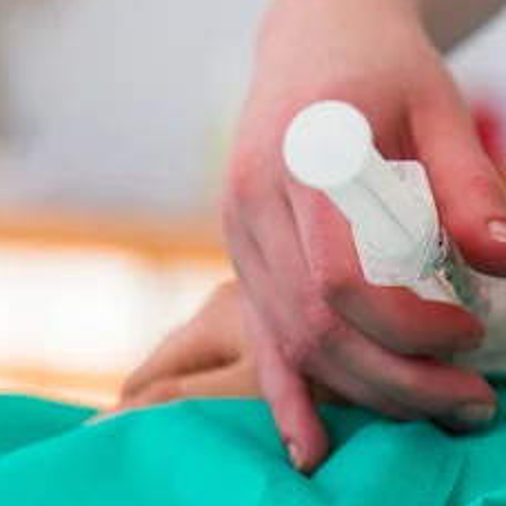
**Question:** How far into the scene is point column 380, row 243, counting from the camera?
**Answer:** Approximately 748 millimeters.

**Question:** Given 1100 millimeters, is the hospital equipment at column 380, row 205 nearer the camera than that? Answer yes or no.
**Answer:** Yes.

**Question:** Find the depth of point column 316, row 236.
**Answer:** Approximately 817 millimeters.

